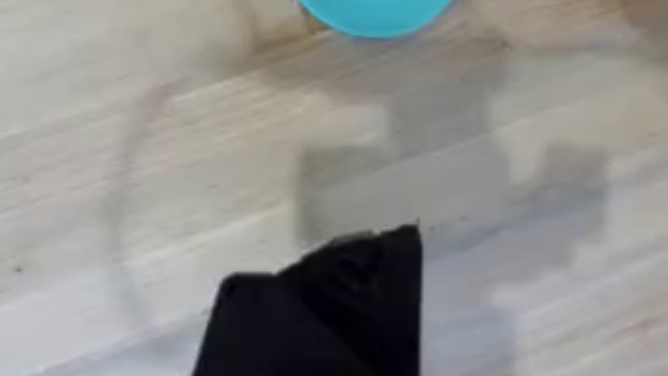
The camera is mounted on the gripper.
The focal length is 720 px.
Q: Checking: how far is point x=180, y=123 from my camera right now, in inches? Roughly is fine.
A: 18in
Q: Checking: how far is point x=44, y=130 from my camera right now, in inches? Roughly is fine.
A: 18in
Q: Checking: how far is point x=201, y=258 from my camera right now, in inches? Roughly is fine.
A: 18in
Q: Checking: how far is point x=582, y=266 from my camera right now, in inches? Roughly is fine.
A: 18in
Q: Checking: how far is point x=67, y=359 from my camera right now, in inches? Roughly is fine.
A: 18in
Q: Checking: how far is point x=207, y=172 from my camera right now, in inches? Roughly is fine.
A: 18in
